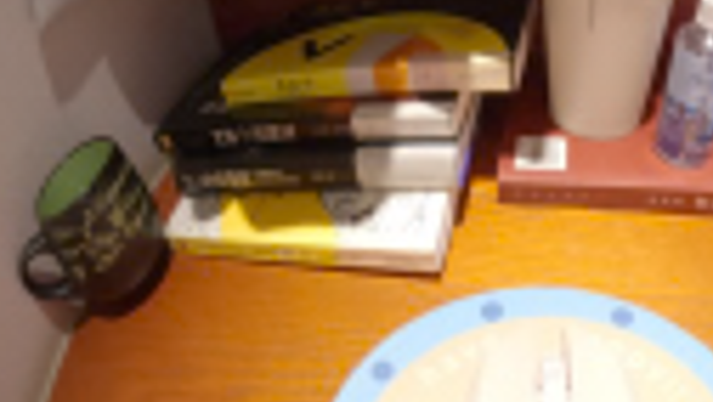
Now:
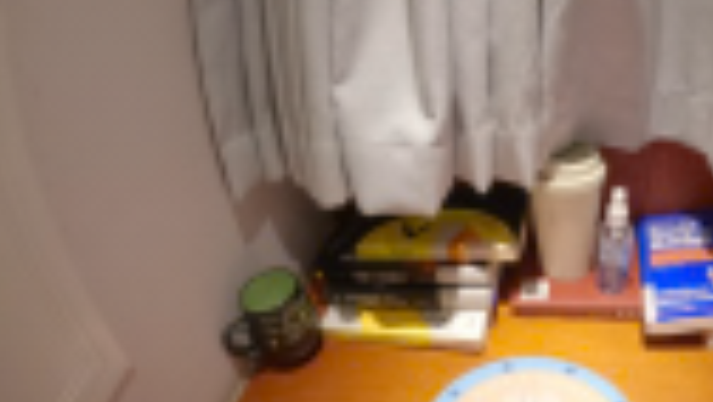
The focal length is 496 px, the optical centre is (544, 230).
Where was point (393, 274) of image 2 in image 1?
[275, 127]
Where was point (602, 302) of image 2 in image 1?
[669, 182]
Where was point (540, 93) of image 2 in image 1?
out of view
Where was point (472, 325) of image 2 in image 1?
[420, 221]
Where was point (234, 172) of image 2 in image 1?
out of view
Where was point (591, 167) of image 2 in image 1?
out of view
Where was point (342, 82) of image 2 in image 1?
out of view
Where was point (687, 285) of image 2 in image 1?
out of view
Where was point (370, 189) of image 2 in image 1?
out of view
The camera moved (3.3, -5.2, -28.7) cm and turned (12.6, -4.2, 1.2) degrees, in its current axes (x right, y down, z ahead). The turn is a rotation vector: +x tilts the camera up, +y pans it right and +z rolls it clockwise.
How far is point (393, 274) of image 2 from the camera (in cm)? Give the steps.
Match in image 1: (275, 127)
Lens distortion: too large to triangulate
Estimated depth ≈ 58.2 cm
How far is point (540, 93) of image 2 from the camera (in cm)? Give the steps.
Match in image 1: out of view, so can't triangulate
Estimated depth ≈ 46.0 cm
